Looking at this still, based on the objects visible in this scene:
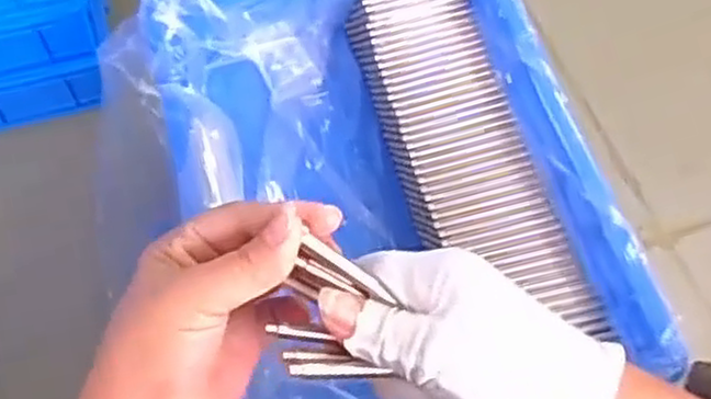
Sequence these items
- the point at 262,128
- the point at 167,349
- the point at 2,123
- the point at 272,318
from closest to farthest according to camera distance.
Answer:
the point at 167,349, the point at 272,318, the point at 262,128, the point at 2,123

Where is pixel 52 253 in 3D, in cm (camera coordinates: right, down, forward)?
(-38.4, 7.0, 96.6)

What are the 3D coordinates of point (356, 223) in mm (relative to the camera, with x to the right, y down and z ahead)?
(-3, 19, 702)

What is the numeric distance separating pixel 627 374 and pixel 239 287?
0.504 feet

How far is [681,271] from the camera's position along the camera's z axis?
922mm

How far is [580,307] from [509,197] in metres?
0.096

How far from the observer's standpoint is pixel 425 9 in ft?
2.335

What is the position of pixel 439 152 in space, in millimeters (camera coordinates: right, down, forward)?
(66, -40, 682)

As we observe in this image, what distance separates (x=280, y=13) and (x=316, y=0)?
0.117 feet

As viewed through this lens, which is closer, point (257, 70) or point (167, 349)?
point (167, 349)

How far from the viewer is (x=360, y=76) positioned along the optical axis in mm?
745

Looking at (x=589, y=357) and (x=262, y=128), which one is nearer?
(x=589, y=357)

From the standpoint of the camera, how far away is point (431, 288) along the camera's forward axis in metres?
0.339

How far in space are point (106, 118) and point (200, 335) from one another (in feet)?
1.272

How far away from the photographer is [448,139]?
2.244ft

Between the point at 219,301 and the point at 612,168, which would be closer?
the point at 219,301

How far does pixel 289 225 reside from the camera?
0.333 metres

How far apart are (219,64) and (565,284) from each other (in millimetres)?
360

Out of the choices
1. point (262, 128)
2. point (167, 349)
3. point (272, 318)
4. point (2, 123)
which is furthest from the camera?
point (2, 123)

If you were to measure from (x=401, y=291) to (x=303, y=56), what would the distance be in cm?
44.9

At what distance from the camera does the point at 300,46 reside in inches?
29.79

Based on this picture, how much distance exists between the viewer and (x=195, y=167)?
59.6 cm

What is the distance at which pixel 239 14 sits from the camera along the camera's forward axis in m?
0.691
